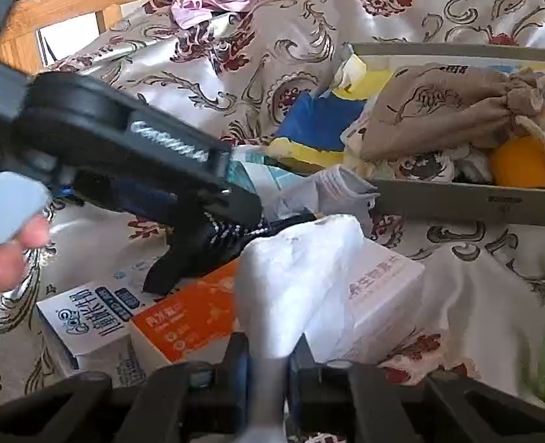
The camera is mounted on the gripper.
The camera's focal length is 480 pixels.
Operator: Compute the depth of the orange ball located at (522, 164) in camera coordinates. [mm]
Robot: 303 mm
Operator: Distance of the tan pouch located at (448, 116) from camera < 760 mm? Write 1 for yes and 0 for no.
Robot: 1
Operator: which is nearer, pixel (83, 396) or the white cloth located at (293, 277)
Robot: Pixel (83, 396)
Operator: Is the distance from the camera to pixel (376, 298) greater than the distance to pixel (356, 77)? Write 1 for yes and 0 for no.
Robot: 0
